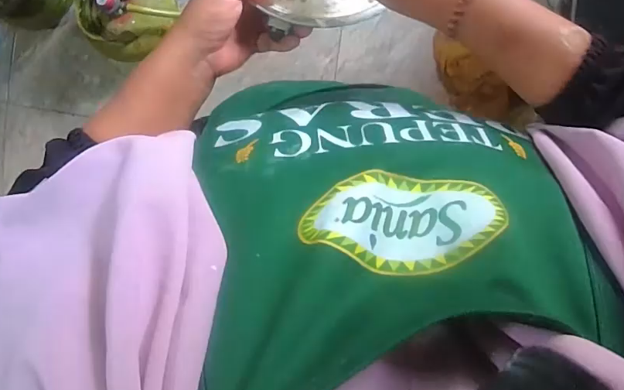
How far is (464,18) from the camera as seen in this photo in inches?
11.49

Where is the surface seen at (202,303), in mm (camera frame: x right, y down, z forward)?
(-45, 46, 192)

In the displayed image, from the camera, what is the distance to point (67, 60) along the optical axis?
1.259 metres

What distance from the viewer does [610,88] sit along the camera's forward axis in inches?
10.79

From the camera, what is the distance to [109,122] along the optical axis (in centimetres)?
34.6

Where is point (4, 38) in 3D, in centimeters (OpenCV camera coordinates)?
(-98.5, -44.9, 122.1)

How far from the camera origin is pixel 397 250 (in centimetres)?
24.1

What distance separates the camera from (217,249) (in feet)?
0.720

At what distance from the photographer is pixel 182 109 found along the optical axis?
36.5 centimetres

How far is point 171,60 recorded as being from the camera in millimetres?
339

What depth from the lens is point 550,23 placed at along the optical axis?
284 millimetres
